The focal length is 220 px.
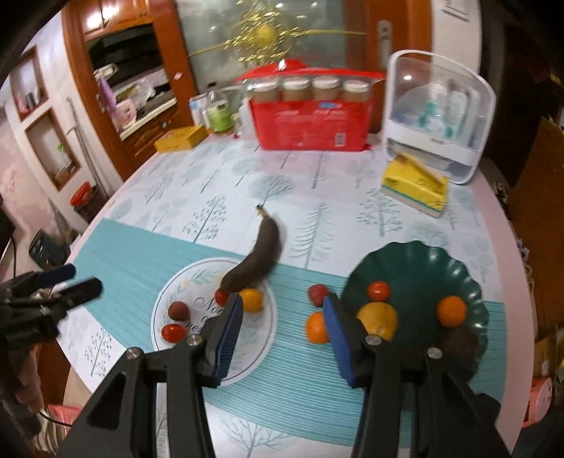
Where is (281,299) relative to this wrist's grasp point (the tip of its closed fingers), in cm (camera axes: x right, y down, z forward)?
(-0.3, 4.2, 16.0)

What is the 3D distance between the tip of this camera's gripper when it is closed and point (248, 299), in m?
0.149

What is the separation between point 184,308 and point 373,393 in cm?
28.3

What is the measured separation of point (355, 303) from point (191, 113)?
85.9cm

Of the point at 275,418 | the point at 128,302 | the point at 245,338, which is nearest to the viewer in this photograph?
the point at 275,418

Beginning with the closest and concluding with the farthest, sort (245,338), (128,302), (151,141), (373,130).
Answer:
(245,338) → (128,302) → (373,130) → (151,141)

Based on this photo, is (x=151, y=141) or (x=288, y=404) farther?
(x=151, y=141)

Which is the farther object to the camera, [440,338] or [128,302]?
[128,302]

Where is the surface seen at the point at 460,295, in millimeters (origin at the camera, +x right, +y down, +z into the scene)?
(267, 79, 234)

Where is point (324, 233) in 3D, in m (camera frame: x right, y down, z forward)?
(0.069, -0.015, 0.349)

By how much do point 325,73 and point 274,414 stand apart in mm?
595

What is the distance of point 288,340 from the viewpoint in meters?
0.253

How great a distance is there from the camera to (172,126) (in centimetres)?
142.6

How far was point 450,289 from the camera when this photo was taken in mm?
246

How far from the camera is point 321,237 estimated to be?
1.134 ft

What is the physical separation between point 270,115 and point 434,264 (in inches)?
17.68

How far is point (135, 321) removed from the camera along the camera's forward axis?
281 millimetres

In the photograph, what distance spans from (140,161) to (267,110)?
1292 millimetres

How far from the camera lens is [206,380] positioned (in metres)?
0.063

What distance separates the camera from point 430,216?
1.134ft

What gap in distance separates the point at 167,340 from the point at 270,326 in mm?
144

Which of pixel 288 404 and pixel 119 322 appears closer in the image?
pixel 288 404

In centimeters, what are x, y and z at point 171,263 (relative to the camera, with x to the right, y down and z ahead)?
(-19.8, 3.8, 34.7)

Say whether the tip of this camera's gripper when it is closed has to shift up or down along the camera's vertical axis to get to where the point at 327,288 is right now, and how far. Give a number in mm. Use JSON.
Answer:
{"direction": "down", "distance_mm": 22}

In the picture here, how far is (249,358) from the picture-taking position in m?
0.242

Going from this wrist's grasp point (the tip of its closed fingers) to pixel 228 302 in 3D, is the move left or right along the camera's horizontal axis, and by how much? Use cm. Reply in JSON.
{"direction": "left", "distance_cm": 2.9}

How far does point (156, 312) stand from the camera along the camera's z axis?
0.952 ft
